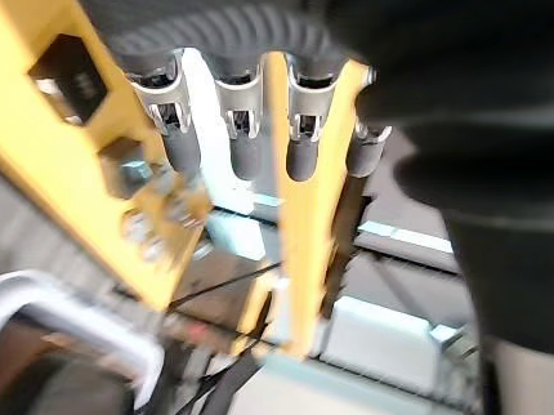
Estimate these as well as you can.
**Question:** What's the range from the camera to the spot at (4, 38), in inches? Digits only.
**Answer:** 21.4

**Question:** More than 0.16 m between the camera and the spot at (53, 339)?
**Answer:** yes

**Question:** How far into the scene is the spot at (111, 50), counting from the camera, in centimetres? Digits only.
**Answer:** 9.3

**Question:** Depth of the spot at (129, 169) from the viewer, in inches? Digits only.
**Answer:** 31.6

